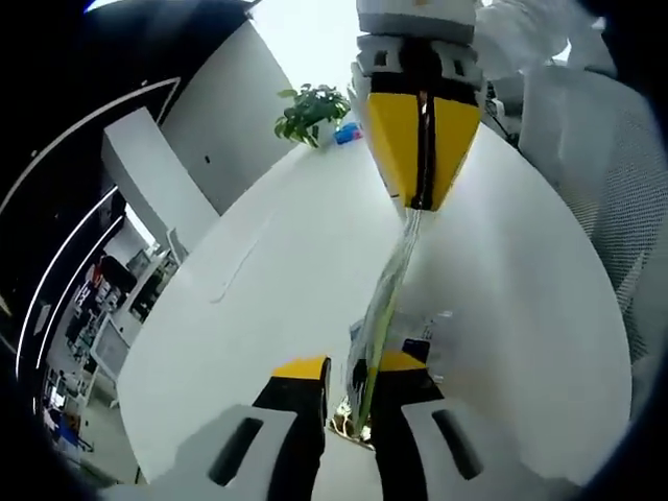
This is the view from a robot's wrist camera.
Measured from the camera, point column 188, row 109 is 2.070 meters away.
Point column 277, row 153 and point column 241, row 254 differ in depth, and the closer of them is point column 241, row 254.
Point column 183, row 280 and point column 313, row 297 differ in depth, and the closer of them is point column 313, row 297.
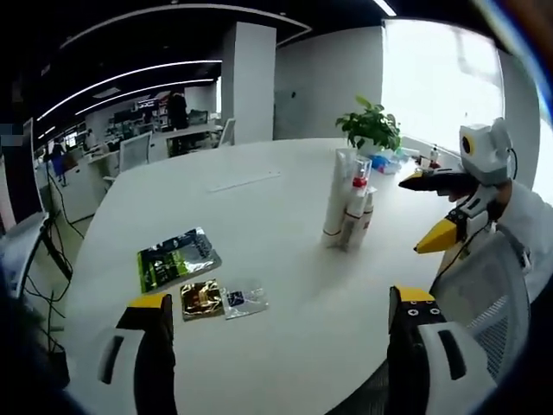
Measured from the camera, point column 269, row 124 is 3.007 meters away.
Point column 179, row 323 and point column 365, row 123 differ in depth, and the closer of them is point column 179, row 323.
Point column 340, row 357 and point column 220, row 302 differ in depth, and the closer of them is point column 340, row 357.
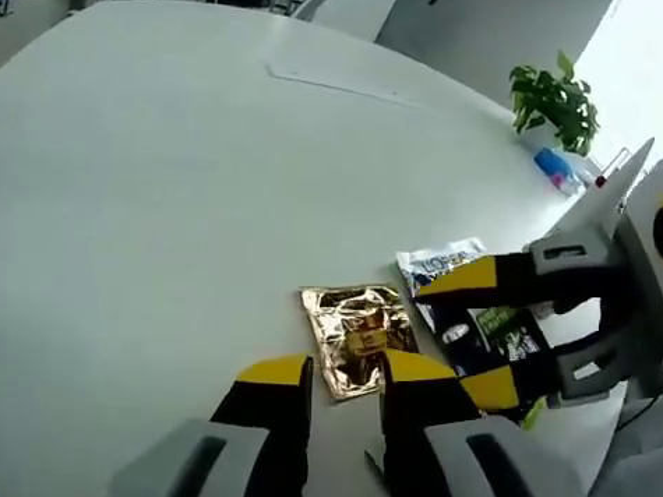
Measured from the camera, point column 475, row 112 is 0.726 meters away.
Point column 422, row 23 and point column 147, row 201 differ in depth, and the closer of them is point column 147, row 201.
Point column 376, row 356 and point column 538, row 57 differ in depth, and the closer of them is point column 376, row 356.
